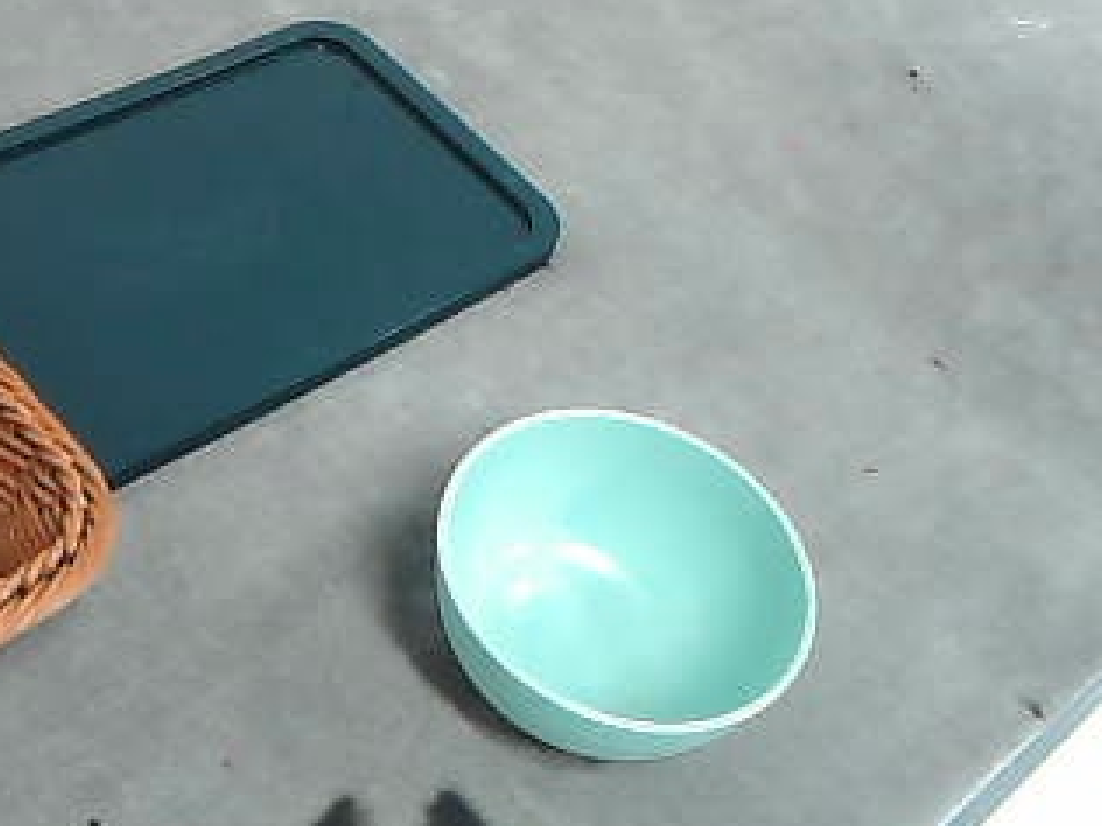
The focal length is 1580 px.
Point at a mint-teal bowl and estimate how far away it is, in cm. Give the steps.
Position in the image: (627, 596)
Opposite edges: (626, 414), (626, 757)
Size in pixels = 757 - 414 = 343 px
Physical size ≈ 11.1 cm
Depth = focal length * physical size / size in pixels = 1580 * 11.1 / 343 = 51.1 cm
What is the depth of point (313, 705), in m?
0.50
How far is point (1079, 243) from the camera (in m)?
0.72
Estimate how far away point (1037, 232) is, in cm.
72.0
